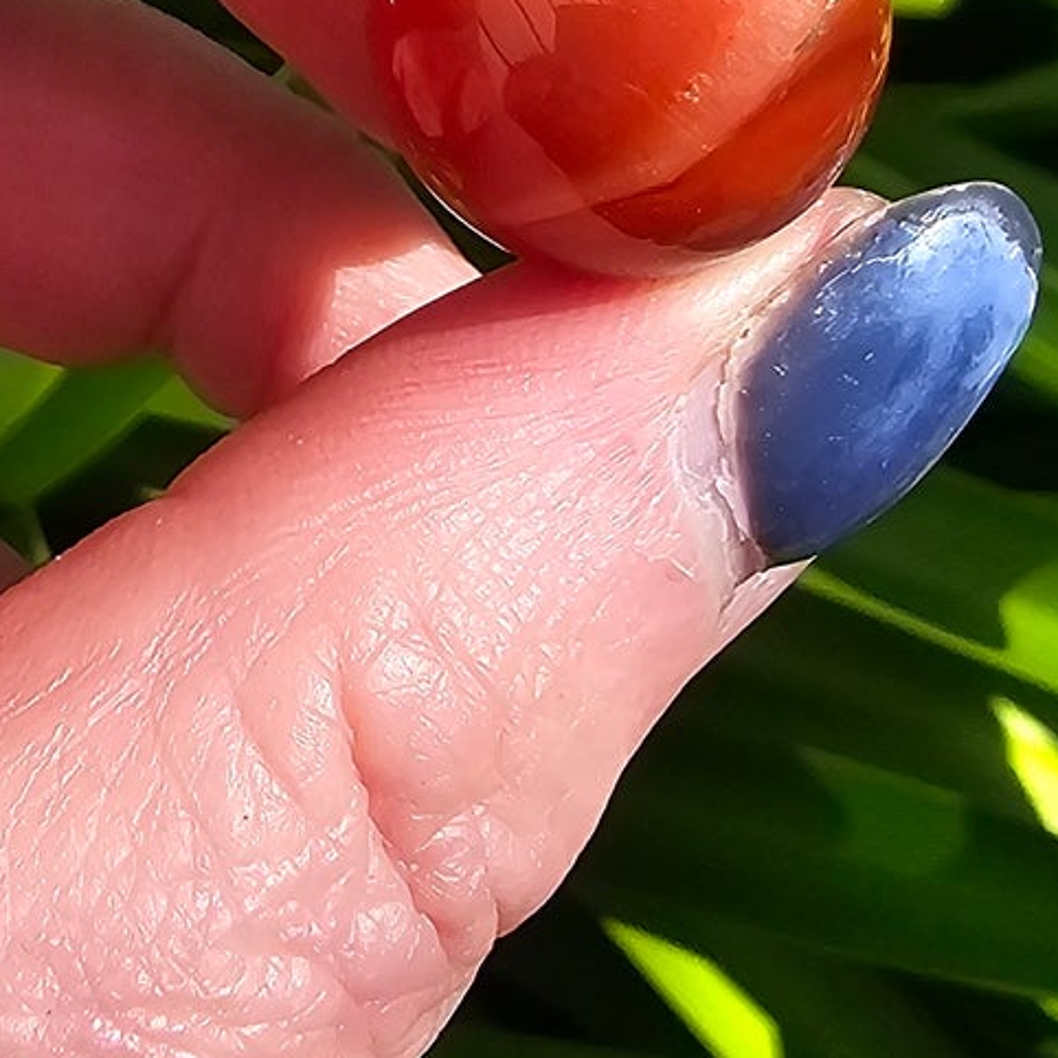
range to the agate mini sphere at (x=628, y=14):
12.9 cm
